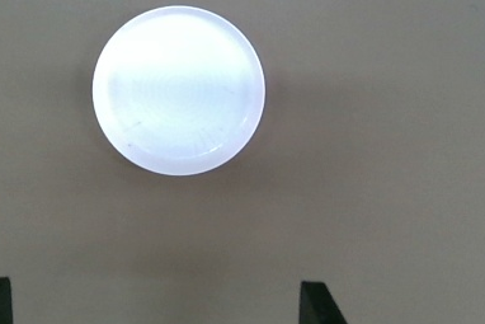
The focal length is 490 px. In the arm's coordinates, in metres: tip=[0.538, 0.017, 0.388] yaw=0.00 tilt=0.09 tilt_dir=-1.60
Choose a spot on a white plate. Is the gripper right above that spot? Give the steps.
White plate: pixel (179, 90)
Spot straight below the gripper: (180, 96)
Offset right in the picture ≈ 0.000 m
Offset up in the picture ≈ 0.006 m
Picture right, in the arm's axes = (cos(yaw), sin(yaw)) = (cos(0.00), sin(0.00)) = (1.000, 0.000)
Picture up, in the arm's axes = (-sin(yaw), cos(yaw)) = (0.000, 1.000)
Move = offset right · picture right + offset up · picture up = 0.000 · (1.000, 0.000) + 0.006 · (0.000, 1.000) = (0.000, 0.006) m
Target = tip + move = (0.538, 0.017) + (0.000, 0.006) = (0.538, 0.023) m
Length of the move = √(0.000² + 0.006²) = 0.006 m
Lined up (within 0.02 m)? 0.006 < 0.02, so yes
